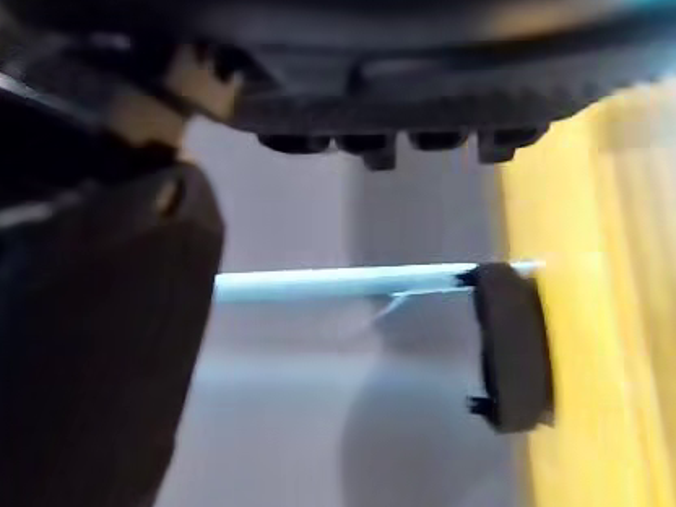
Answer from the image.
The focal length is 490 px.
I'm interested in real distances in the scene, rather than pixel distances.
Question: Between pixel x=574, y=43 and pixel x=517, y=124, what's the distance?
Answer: 2.1 centimetres

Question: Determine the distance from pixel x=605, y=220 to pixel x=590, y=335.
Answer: 5.5 centimetres

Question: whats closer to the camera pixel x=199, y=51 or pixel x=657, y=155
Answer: pixel x=199, y=51

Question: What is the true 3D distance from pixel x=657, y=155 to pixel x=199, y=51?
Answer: 17.9 centimetres

